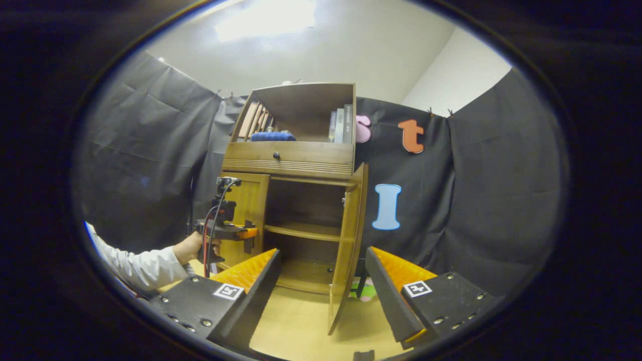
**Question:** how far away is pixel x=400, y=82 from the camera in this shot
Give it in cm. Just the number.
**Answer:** 168.6

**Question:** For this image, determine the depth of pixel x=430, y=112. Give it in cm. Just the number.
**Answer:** 95.9

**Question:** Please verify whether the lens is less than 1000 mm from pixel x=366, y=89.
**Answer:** No.

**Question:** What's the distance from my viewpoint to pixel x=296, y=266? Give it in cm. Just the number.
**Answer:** 75.9

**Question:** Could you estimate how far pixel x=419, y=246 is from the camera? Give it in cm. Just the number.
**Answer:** 82.1

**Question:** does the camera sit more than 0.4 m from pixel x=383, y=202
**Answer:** Yes.

